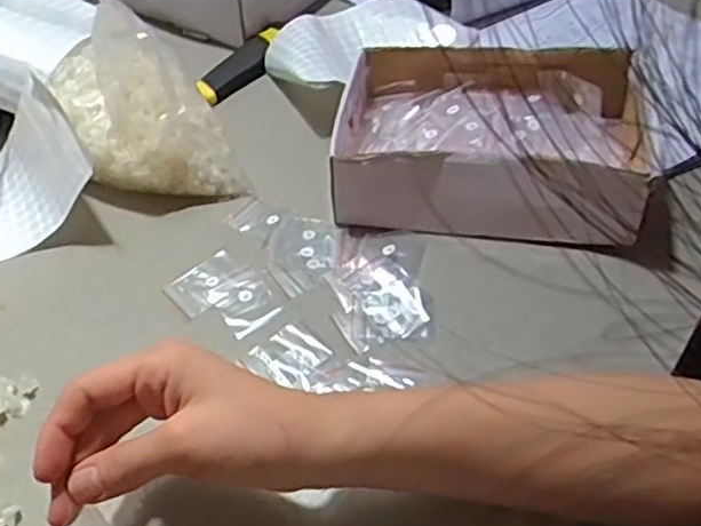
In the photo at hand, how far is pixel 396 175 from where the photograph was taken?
54.8 cm

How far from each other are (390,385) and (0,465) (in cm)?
24.9

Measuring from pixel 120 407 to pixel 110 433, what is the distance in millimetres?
15

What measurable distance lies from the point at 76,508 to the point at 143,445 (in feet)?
0.159

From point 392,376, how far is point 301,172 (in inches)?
9.15

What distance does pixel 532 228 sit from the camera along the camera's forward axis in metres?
0.549

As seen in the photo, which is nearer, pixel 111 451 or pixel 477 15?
pixel 111 451

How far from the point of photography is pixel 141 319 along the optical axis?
20.56 inches

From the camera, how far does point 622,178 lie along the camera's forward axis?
0.511m

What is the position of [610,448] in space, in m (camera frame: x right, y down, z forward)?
(0.129, 0.093, 0.379)

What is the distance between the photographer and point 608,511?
1.263 feet

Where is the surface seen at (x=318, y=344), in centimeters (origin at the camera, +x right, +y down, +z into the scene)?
(-2.2, 5.6, 49.9)

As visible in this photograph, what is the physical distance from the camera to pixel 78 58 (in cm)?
60.9

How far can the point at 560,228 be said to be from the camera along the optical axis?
541 millimetres

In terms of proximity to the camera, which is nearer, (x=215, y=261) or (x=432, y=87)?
(x=215, y=261)

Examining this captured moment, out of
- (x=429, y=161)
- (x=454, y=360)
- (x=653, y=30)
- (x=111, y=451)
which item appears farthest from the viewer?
(x=653, y=30)

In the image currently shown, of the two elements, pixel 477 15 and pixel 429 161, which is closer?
pixel 429 161

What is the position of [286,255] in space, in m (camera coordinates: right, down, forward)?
(-0.049, -0.006, 0.558)

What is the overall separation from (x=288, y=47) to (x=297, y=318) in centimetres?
29.6

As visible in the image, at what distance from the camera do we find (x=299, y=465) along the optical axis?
348mm

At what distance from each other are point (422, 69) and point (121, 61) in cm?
25.7

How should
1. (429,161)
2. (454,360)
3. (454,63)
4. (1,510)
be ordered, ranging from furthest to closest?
(454,63), (429,161), (454,360), (1,510)

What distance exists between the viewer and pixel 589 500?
38.0 centimetres
